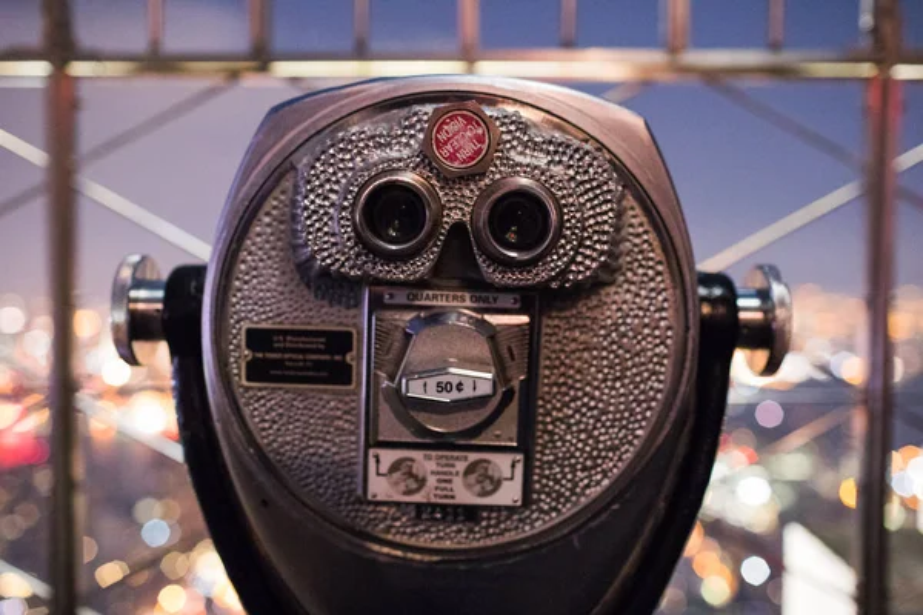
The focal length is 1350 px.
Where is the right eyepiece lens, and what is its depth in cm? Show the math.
Position in the image: (516, 222)
Endpoints: (473, 231), (560, 211)
Apparent size = √((560 - 473)² + (231 - 211)²) = 89 px
True size ≈ 4.9 cm
Distance = focal length × true size / apparent size = 1350 × 4.9 / 89 = 74.3 cm
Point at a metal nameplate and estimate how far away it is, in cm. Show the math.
Position in the image: (445, 477)
Endpoints: (366, 474), (522, 480)
Apparent size = √((522 - 366)² + (480 - 474)²) = 156 px
True size ≈ 8.7 cm
Distance = focal length × true size / apparent size = 1350 × 8.7 / 156 = 75.3 cm
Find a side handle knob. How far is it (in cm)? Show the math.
Position in the image: (137, 309)
Endpoints: (136, 365), (139, 254)
Apparent size = √((139 - 136)² + (365 - 254)²) = 111 px
True size ≈ 6.7 cm
Distance = focal length × true size / apparent size = 1350 × 6.7 / 111 = 81.5 cm
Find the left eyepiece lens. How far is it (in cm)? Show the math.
Position in the image: (397, 214)
Endpoints: (369, 248), (423, 179)
Apparent size = √((423 - 369)² + (248 - 179)²) = 88 px
True size ≈ 4.8 cm
Distance = focal length × true size / apparent size = 1350 × 4.8 / 88 = 73.6 cm
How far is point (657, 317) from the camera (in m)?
0.754
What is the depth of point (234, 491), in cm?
80.4
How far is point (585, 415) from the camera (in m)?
0.756
